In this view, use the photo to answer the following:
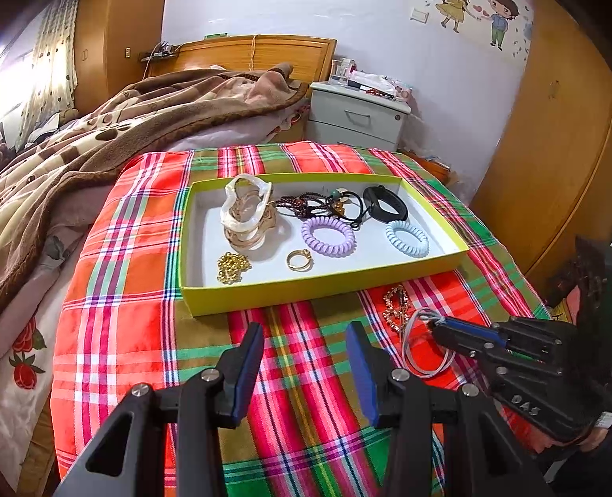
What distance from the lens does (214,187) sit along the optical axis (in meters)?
0.254

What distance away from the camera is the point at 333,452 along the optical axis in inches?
4.36

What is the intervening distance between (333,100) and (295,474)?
3.410ft

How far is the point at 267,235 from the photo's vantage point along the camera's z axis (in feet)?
0.777

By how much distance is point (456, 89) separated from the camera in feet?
3.101

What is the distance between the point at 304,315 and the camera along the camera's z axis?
185mm

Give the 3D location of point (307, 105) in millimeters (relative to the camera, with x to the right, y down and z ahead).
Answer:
(7, -607, 903)

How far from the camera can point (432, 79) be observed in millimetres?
972

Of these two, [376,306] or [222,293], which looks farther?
[376,306]

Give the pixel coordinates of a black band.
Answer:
(386, 203)

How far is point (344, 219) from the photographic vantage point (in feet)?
0.871

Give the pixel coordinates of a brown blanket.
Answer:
(90, 144)

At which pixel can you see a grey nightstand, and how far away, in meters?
[354,116], 0.854 meters

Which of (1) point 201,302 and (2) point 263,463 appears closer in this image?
(2) point 263,463

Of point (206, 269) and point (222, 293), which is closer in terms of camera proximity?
point (222, 293)

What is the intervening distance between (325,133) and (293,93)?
0.220 m

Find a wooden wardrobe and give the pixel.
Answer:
(564, 152)

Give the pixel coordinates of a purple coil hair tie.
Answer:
(327, 237)

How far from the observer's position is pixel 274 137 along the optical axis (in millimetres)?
812

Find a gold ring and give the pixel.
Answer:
(300, 260)

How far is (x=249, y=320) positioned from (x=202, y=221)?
12.7 centimetres

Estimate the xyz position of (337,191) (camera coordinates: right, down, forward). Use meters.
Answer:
(0.039, -0.070, 0.293)

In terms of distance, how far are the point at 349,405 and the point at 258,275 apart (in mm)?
125
